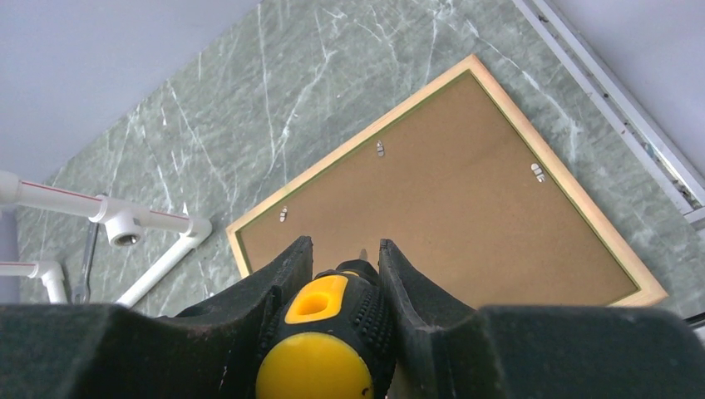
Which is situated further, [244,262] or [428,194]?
[244,262]

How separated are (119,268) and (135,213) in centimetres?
30.0

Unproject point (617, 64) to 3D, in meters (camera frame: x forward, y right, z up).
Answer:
(0.425, 0.307, 0.159)

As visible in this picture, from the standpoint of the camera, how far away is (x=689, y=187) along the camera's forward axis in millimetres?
372

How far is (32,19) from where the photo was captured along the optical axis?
54.9cm

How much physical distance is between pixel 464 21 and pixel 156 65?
0.576 meters

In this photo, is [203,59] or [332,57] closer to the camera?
[332,57]

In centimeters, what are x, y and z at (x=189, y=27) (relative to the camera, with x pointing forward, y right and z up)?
(65.5, -31.0, 31.1)

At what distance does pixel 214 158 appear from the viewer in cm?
62.6

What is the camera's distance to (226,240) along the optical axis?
58.0 cm

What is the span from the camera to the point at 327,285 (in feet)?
0.301

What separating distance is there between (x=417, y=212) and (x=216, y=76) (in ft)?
1.528

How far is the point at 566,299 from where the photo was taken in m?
0.371

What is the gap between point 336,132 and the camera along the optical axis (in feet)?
1.756

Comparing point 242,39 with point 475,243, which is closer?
point 475,243

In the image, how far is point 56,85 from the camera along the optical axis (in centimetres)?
65.1

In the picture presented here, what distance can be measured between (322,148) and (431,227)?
8.12 inches
